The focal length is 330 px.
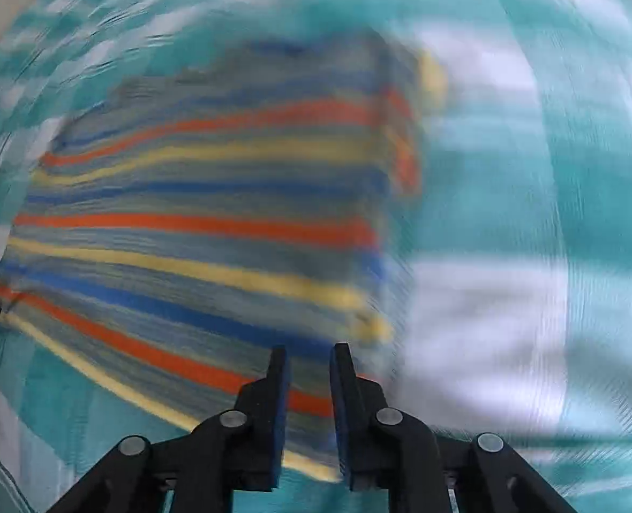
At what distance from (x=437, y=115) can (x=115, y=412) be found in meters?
0.240

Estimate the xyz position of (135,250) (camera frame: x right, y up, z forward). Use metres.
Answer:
(-0.110, 0.005, 0.179)

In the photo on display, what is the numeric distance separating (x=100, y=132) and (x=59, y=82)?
30.8 cm

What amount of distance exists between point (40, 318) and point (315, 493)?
0.238 meters

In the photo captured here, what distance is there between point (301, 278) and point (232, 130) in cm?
10.8

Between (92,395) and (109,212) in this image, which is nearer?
(92,395)

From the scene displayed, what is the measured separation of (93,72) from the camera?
0.330m

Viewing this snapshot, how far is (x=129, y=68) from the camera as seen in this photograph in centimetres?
28.6

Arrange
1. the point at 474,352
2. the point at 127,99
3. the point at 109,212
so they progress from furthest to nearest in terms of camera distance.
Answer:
the point at 127,99
the point at 109,212
the point at 474,352

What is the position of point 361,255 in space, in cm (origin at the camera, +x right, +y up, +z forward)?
(1.9, 0.0, 13.6)

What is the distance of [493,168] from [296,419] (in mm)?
141

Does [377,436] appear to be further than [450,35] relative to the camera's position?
No

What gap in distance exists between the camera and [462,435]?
0.101 m

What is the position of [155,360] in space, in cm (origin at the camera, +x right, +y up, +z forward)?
(-8.2, -5.3, 14.8)

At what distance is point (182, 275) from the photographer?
161 millimetres

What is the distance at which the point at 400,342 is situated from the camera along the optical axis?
12.1 centimetres

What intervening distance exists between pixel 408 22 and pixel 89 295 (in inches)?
11.21

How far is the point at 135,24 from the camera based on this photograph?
0.355m

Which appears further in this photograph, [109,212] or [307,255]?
[109,212]

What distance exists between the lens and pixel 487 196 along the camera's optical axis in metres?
0.130

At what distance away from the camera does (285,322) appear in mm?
137

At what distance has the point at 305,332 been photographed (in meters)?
0.133

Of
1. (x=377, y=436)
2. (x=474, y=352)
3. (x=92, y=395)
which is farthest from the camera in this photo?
(x=92, y=395)
